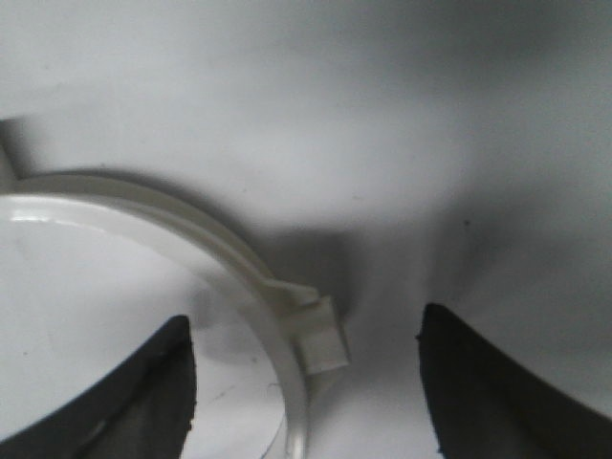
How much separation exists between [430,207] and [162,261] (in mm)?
76

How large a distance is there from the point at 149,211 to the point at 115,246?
2.3 centimetres

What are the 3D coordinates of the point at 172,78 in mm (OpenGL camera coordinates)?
(-33, 35, -118)

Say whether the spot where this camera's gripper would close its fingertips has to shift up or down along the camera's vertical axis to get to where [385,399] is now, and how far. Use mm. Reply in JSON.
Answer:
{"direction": "down", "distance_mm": 23}

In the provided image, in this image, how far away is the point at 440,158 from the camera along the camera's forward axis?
0.409 feet

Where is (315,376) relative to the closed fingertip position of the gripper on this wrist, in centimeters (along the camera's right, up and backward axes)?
(0.0, -1.1, -1.3)

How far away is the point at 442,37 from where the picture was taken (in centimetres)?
11.7

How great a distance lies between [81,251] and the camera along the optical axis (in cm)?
13.1

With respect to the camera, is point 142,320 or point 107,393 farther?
point 142,320

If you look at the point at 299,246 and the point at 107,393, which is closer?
the point at 107,393

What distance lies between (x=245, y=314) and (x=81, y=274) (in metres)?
0.05

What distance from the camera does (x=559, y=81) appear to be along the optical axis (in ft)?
0.39

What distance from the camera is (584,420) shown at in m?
0.07

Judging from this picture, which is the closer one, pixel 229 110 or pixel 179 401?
pixel 179 401

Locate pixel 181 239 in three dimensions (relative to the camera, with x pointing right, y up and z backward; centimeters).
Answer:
(-2.9, -0.5, -11.0)

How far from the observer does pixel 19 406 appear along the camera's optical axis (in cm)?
14.4

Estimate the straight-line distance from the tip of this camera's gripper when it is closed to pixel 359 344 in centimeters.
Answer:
2.7

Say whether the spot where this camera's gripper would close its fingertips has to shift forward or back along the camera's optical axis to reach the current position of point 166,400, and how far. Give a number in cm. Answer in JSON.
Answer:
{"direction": "back", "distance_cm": 2.4}

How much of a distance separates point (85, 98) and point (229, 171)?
0.04 meters

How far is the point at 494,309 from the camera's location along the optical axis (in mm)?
137

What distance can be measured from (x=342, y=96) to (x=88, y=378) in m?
0.11

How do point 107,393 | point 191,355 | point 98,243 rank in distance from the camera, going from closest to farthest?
point 107,393 < point 191,355 < point 98,243

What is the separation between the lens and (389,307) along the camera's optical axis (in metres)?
0.14

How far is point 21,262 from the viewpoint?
0.430 feet

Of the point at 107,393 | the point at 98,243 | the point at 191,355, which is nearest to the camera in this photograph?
the point at 107,393

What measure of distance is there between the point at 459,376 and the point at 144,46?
4.05 inches

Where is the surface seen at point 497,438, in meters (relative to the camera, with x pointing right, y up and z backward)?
(0.031, -0.035, -0.075)
